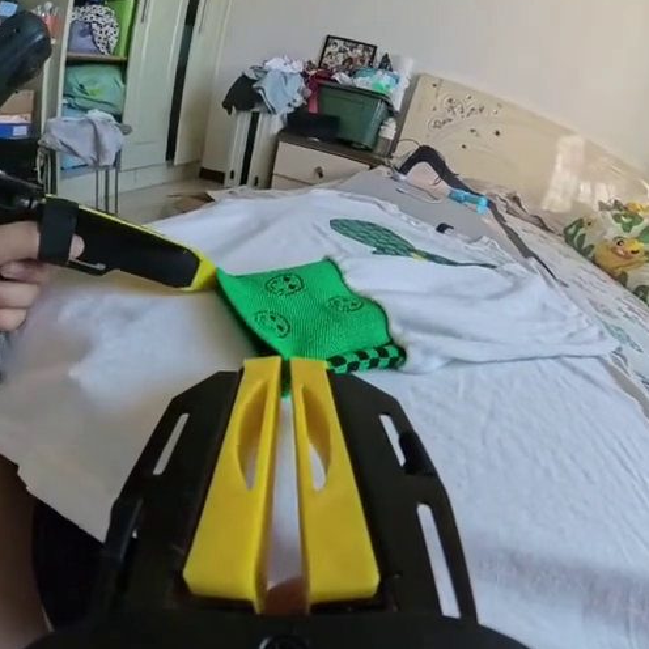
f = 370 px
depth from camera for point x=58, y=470 142 mm.
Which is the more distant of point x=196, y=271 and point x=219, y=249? Point x=219, y=249.
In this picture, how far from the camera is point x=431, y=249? 598 mm.
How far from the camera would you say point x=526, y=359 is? 346 mm.
